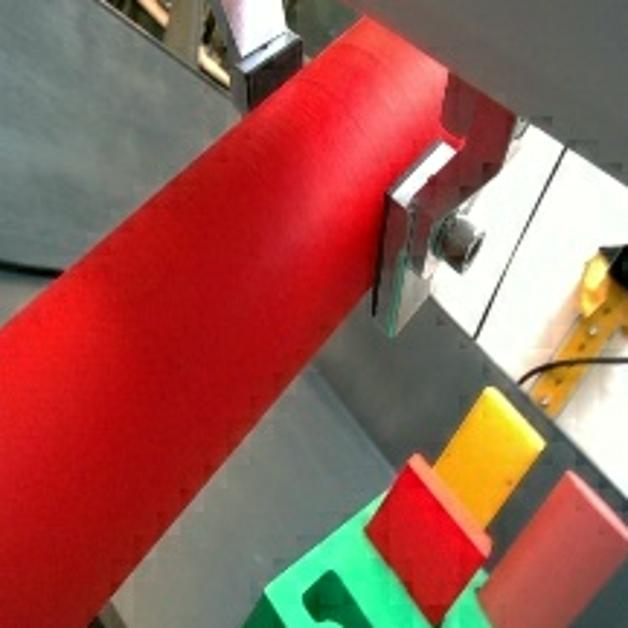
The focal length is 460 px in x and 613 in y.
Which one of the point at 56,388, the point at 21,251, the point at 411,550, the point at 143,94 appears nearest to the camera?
the point at 56,388

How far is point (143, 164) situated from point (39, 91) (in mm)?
106

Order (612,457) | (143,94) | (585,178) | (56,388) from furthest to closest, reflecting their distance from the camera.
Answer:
(585,178), (612,457), (143,94), (56,388)

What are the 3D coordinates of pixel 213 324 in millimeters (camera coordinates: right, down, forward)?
(-21, 2, 95)

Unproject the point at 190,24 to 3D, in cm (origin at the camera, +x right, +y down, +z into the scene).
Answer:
(-45.9, -80.6, 168.6)

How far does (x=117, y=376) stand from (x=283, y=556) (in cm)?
26.6

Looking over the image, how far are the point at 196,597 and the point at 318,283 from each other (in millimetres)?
206

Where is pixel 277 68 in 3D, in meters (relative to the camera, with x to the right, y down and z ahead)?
(-0.011, -0.058, 0.143)

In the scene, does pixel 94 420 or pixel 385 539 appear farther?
pixel 385 539

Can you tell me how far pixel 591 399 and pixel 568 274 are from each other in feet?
0.396

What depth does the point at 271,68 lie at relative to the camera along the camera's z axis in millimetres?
142

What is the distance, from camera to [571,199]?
1.935 ft

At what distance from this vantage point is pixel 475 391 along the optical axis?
0.515m

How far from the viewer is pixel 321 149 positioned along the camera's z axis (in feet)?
0.357

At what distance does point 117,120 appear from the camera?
43.8 centimetres

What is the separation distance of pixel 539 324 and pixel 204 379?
581 mm

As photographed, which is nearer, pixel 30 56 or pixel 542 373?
pixel 30 56

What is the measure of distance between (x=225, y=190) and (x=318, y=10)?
18.756 feet

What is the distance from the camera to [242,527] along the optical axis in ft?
1.038

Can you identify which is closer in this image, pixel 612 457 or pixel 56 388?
pixel 56 388

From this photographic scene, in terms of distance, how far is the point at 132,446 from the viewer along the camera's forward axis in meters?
0.087

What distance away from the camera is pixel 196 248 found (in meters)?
0.096

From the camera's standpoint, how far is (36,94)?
14.50 inches
